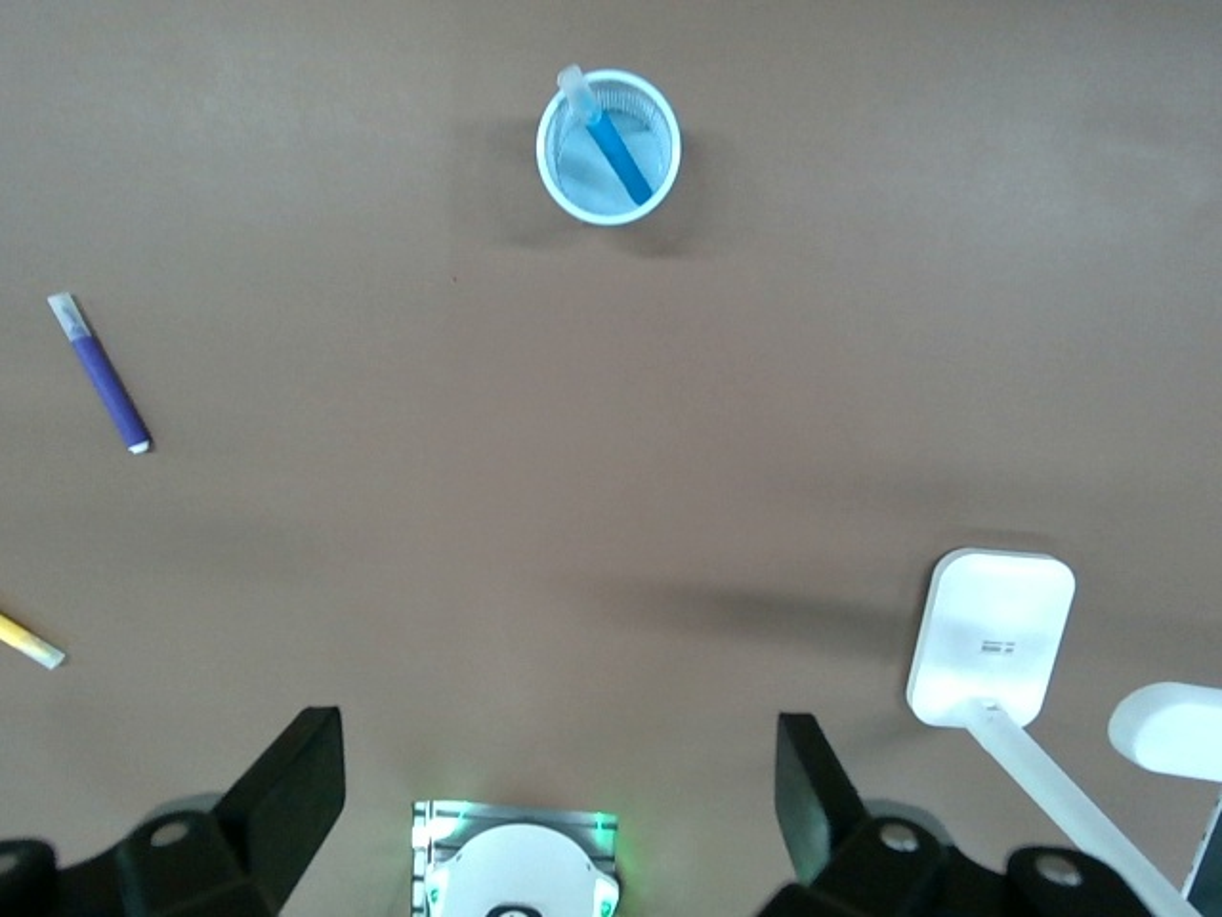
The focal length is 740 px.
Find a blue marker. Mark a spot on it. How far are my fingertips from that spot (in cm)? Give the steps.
Where the fingertips would meet: pixel (566, 730), depth ≈ 16.4 cm
Blue marker: pixel (96, 362), depth ≈ 57.8 cm
Ahead = object depth − fingertip depth = 57.8 − 16.4 = 41.4 cm
Right of the fingertips ≈ -39.9 cm
Down from the fingertips ≈ -13.8 cm
Straight-line distance = √(ahead² + right² + down²) = √(41.4² + (-39.9)² + (-13.8)²) = 59.1 cm
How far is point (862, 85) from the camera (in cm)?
53.7
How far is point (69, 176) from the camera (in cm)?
55.2
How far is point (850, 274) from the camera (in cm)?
57.2
